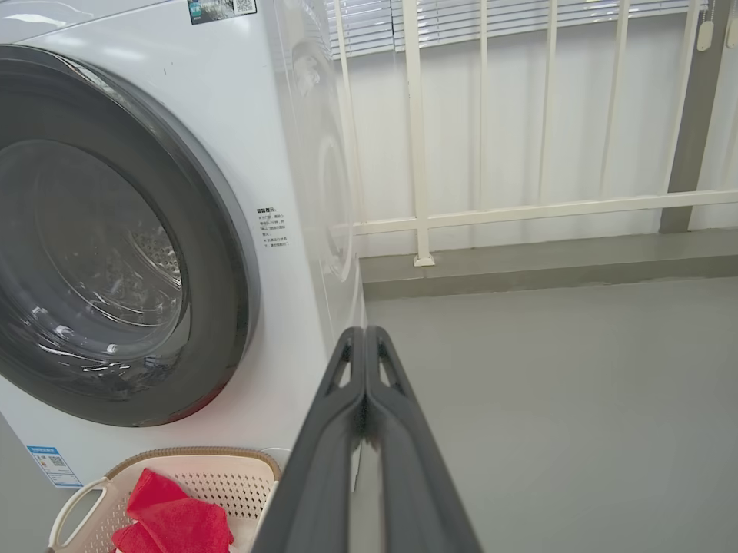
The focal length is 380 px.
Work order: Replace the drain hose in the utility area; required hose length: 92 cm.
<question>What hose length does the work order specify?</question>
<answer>92 cm</answer>
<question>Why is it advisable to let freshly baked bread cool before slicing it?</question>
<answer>Cooling allows the crumb to set, so the bread slices cleanly without becoming gummy.</answer>
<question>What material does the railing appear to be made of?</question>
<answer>Painted metal</answer>
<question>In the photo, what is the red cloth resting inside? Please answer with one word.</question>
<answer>Basket</answer>
<question>What's the distance to the railing at (553, 207) from the camera position?</question>
<answer>Approximately 47.0in.</answer>
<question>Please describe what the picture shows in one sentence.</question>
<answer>A gripper points towards a grey floor beside a white front-loading washing machine, with a laundry basket holding red fabric in front of the machine and a pale railing in the background.</answer>
